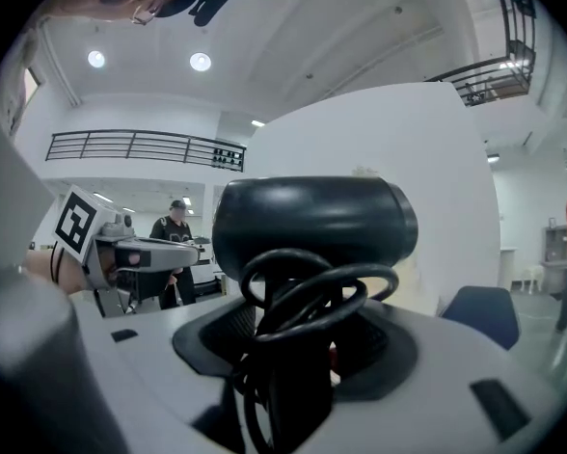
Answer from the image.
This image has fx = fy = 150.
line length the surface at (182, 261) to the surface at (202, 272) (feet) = 8.2
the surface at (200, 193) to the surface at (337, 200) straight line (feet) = 14.1
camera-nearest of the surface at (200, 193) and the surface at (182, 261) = surface at (182, 261)
